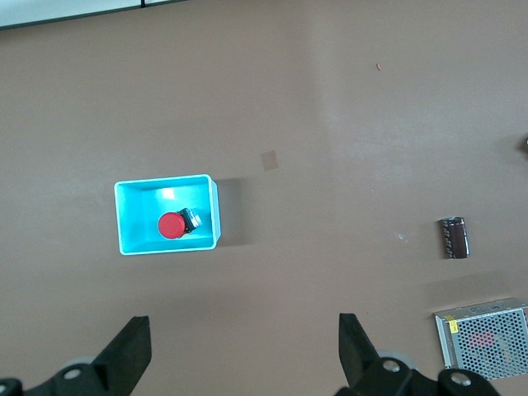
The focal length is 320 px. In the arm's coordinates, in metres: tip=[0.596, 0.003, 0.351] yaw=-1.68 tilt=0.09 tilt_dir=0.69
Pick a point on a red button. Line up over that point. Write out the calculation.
Red button: pixel (171, 224)
Spot straight below the gripper: (275, 234)
Gap right in the image: about -0.144 m
Gap up in the image: about 0.025 m
Image right, in the arm's axes = (cos(yaw), sin(yaw)) = (cos(-1.68), sin(-1.68)) = (-0.109, -0.994)
Image up, in the arm's axes = (-sin(yaw), cos(yaw)) = (0.994, -0.109)
Move = gap right * image right + gap up * image up = -0.144 * (-0.109, -0.994) + 0.025 * (0.994, -0.109) = (0.041, 0.140) m
Goal = tip + move = (0.596, 0.003) + (0.041, 0.140) = (0.637, 0.143) m
Length of the move = sqrt(0.041^2 + 0.140^2) = 0.146 m
Lined up before moving (within 0.02 m)? 0.146 >= 0.02, so no
